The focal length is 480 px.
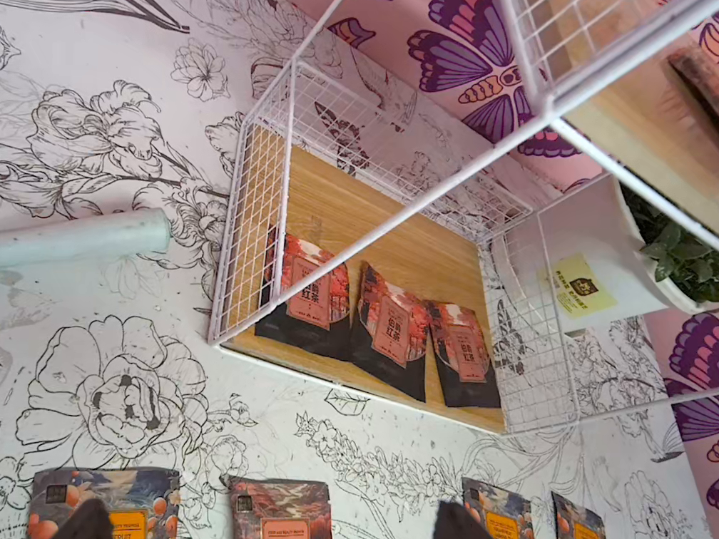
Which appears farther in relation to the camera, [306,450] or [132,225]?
[306,450]

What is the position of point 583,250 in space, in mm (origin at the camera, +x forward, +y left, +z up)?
(511, -210, 18)

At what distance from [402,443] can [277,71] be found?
338 millimetres

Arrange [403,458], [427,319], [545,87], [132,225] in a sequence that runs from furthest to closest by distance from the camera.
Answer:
1. [427,319]
2. [403,458]
3. [132,225]
4. [545,87]

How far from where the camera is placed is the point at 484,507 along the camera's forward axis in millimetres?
422

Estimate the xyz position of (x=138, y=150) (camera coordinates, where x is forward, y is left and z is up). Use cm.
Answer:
(32.5, 16.2, 8.1)

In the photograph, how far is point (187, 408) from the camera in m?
0.28

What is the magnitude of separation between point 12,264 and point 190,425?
0.441ft

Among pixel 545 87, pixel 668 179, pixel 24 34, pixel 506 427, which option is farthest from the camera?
pixel 506 427

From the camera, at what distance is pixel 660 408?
728 mm

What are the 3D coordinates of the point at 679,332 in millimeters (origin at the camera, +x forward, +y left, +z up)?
(820, -466, -87)

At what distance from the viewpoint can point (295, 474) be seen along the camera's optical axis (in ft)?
1.05

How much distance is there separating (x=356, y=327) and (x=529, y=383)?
0.25 metres

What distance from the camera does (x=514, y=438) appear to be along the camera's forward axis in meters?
0.49

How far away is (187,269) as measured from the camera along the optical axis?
31.8cm

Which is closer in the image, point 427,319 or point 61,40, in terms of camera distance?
point 61,40

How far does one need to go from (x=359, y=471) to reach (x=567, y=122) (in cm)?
28.1

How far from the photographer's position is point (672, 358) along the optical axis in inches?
32.21

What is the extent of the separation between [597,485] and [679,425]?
1.071ft

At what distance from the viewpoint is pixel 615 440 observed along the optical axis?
0.61 meters

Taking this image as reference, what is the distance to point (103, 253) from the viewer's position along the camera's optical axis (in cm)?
26.0

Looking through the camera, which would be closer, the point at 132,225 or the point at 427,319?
the point at 132,225

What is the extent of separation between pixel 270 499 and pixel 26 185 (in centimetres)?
23.7
